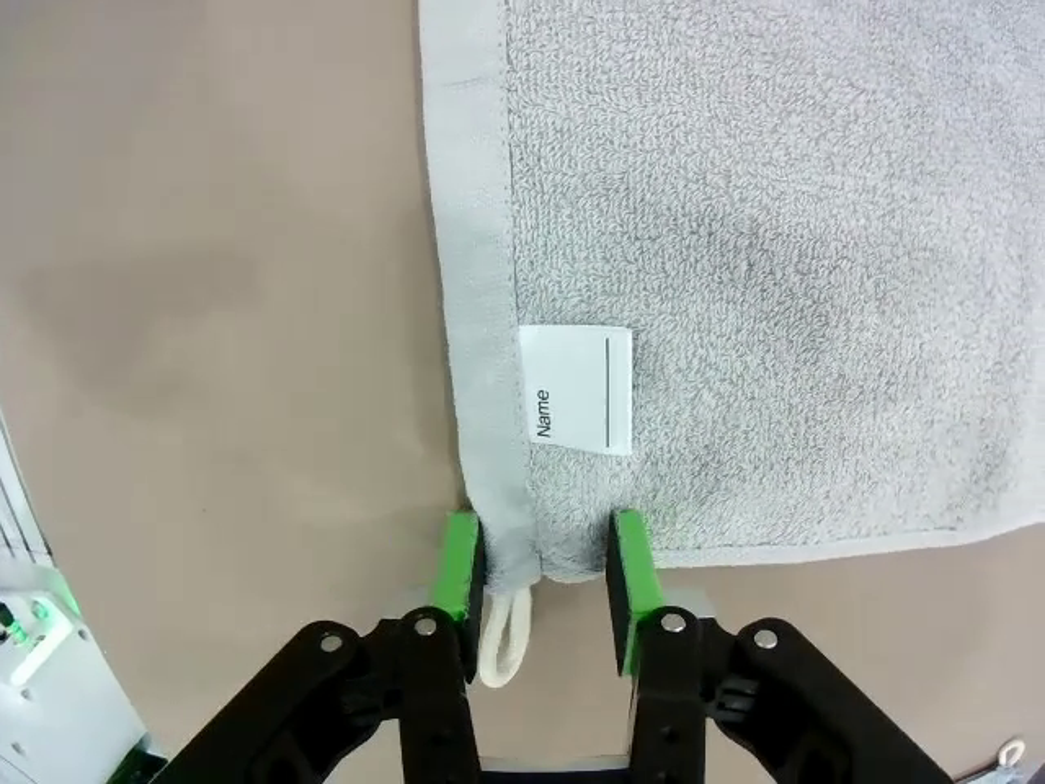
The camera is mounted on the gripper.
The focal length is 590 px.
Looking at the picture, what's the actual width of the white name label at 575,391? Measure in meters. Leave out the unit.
0.026
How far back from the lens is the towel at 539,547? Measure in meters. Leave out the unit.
0.161
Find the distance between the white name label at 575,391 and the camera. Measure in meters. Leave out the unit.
0.145
